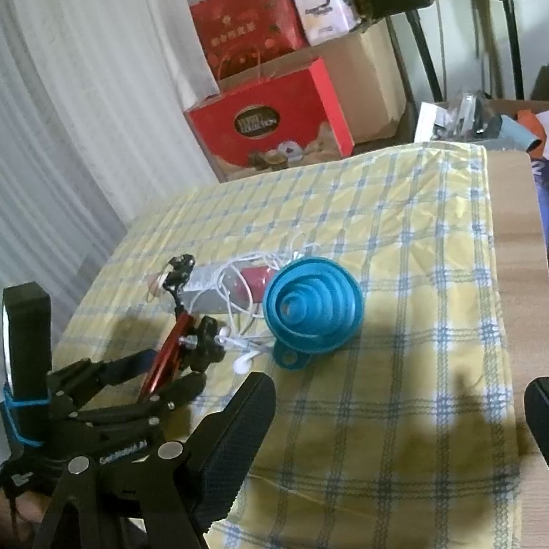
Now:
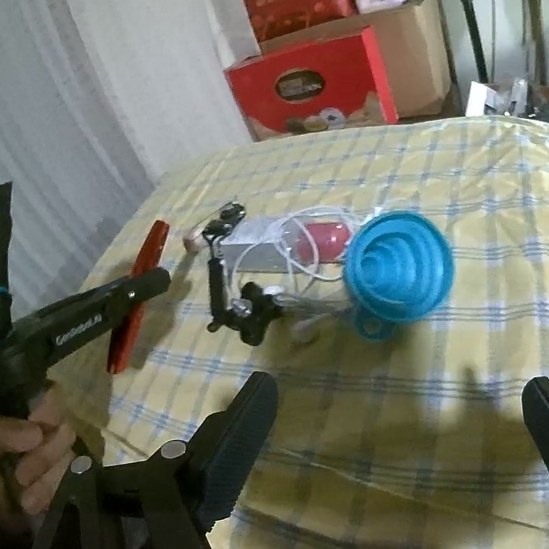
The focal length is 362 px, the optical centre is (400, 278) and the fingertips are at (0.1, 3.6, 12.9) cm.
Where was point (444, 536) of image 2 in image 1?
[366, 539]
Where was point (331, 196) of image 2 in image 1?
[270, 238]
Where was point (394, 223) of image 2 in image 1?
[308, 266]
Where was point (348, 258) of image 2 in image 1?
[265, 301]
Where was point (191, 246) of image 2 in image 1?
[155, 291]
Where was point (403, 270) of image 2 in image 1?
[319, 306]
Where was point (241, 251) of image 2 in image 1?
[193, 297]
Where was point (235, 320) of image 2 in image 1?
[187, 358]
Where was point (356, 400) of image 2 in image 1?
[282, 421]
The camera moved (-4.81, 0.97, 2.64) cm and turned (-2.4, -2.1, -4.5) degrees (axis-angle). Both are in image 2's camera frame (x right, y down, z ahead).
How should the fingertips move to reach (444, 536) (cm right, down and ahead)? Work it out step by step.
In image 1: (366, 539)
Lens distortion: too large to triangulate
Depth by eye ≈ 12.4 cm
Right of the camera ≈ 1.9 cm
Down from the camera ≈ 11.0 cm
Offset = (right, down, depth) − fingertips = (1.9, 11.0, 12.4) − (0.1, 3.6, 12.9) = (1.8, 7.4, -0.5) cm
Between the fingers? no
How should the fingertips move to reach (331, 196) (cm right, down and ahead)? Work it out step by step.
In image 1: (270, 238)
Lens distortion: too large to triangulate
Depth by eye ≈ 30.7 cm
Right of the camera ≈ -6.0 cm
Down from the camera ≈ -7.2 cm
Offset = (right, down, depth) − fingertips = (-6.0, -7.2, 30.7) − (0.1, 3.6, 12.9) = (-6.1, -10.8, 17.8) cm
Between the fingers? no
